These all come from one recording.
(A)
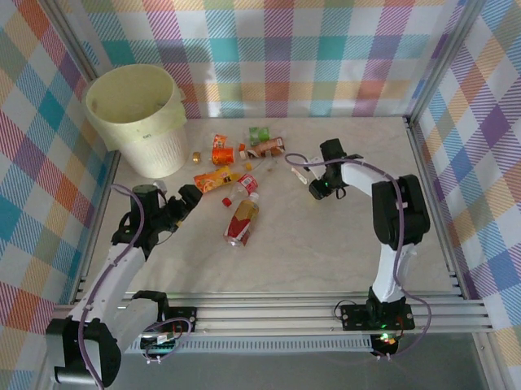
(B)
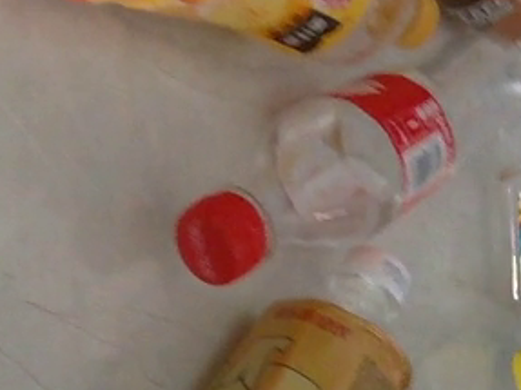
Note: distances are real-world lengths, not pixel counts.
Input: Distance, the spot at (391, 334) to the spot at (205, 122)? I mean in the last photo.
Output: 17.0 cm.
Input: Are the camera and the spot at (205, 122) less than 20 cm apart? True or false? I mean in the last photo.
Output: False.
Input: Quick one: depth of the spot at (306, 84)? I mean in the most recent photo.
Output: 33.2 cm.
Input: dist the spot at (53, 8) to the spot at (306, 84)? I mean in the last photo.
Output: 13.3 cm.
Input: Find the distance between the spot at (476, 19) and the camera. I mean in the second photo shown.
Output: 40.9 cm.
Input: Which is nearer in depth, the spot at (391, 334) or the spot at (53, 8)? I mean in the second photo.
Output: The spot at (53, 8).
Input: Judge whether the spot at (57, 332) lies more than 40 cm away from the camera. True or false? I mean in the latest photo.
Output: False.
